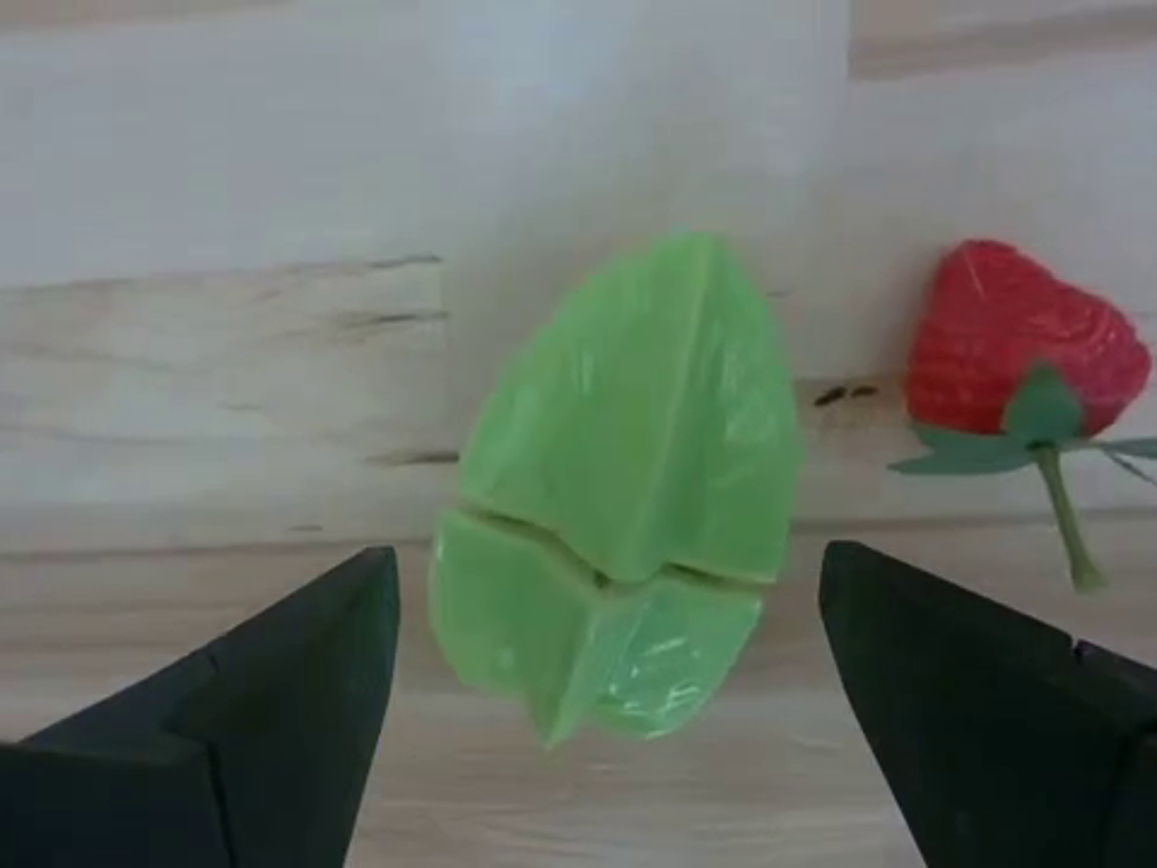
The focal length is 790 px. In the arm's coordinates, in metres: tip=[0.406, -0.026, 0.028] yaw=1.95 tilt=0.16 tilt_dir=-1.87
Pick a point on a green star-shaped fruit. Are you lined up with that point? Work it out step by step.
Green star-shaped fruit: at (625, 490)
Going straight down, the gripper lands at: (614, 572)
Gap right in the picture ≈ 0.001 m
Gap up in the picture ≈ 0.014 m
Picture right, in the arm's axes = (cos(yaw), sin(yaw)) = (cos(1.95), sin(1.95)) = (-0.370, 0.929)
Picture up, in the arm's axes = (-sin(yaw), cos(yaw)) = (-0.929, -0.370)
Move = gap right × picture right + gap up × picture up = 0.001 × (-0.370, 0.929) + 0.014 × (-0.929, -0.370) = (-0.013, -0.004) m
Target = tip + move = (0.406, -0.026) + (-0.013, -0.004) = (0.393, -0.030) m
Length of the move = √((-0.013)² + (-0.004)²) = 0.014 m
Lined up (within 0.02 m)? 0.014 < 0.02, so yes
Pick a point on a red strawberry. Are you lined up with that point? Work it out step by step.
Red strawberry: at (1020, 355)
Going straight down, the gripper lands at: (614, 572)
Gap right in the picture ≈ 0.055 m
Gap up in the picture ≈ 0.030 m
Picture right, in the arm's axes = (cos(yaw), sin(yaw)) = (cos(1.95), sin(1.95)) = (-0.370, 0.929)
Picture up, in the arm's axes = (-sin(yaw), cos(yaw)) = (-0.929, -0.370)
Move = gap right × picture right + gap up × picture up = 0.055 × (-0.370, 0.929) + 0.030 × (-0.929, -0.370) = (-0.048, 0.040) m
Target = tip + move = (0.406, -0.026) + (-0.048, 0.040) = (0.358, 0.014) m
Length of the move = √((-0.048)² + 0.040²) = 0.062 m
Lined up (within 0.02 m)? 0.062 ≥ 0.02, so no
